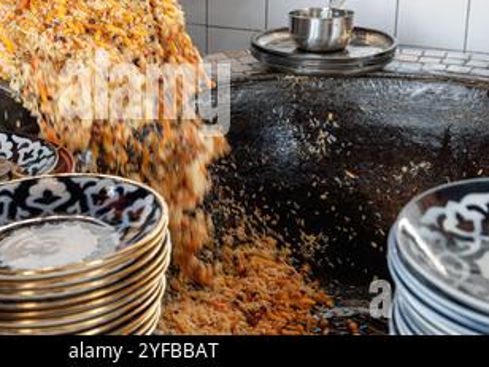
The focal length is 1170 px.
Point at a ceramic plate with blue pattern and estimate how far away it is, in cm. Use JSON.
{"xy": [45, 226], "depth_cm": 144.4}
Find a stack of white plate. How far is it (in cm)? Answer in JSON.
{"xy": [46, 258], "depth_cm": 137.2}
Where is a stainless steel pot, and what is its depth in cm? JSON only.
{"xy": [321, 29], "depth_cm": 225.9}
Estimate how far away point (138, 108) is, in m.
1.79
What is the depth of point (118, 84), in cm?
177.3
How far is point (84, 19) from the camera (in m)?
1.85
